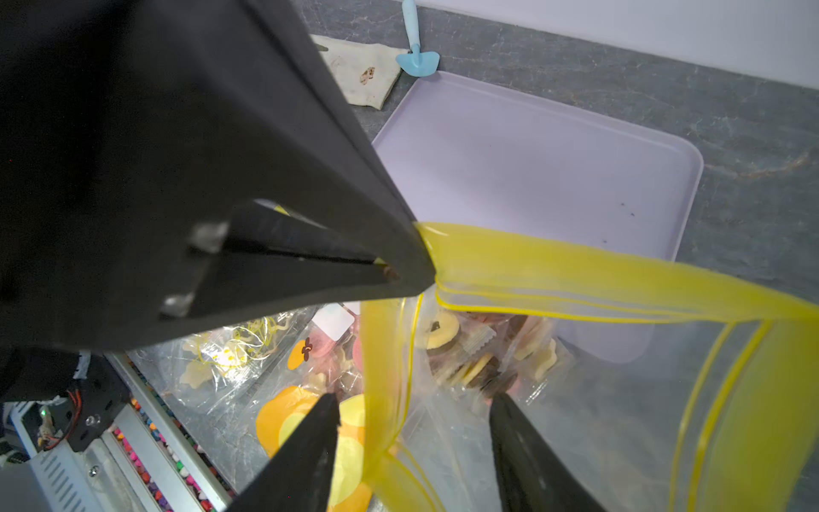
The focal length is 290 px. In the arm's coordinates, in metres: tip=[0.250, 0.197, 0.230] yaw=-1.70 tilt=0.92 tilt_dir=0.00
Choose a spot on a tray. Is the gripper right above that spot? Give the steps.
Tray: pixel (531, 177)
Spot straight below the gripper: (449, 401)
Gap right in the image: about 0.117 m
Gap up in the image: about 0.238 m
Image right, in the arm's axes = (cos(yaw), sin(yaw)) = (cos(-1.70), sin(-1.70)) = (-0.129, -0.992)
Image up, in the arm's axes = (-sin(yaw), cos(yaw)) = (0.992, -0.129)
Move = gap right * image right + gap up * image up = 0.117 * (-0.129, -0.992) + 0.238 * (0.992, -0.129) = (0.221, -0.147) m
Target = tip + move = (0.250, 0.197) + (0.221, -0.147) = (0.471, 0.050) m
Length of the move = sqrt(0.221^2 + (-0.147)^2) = 0.265 m
Lined up (within 0.02 m)? 0.265 >= 0.02, so no
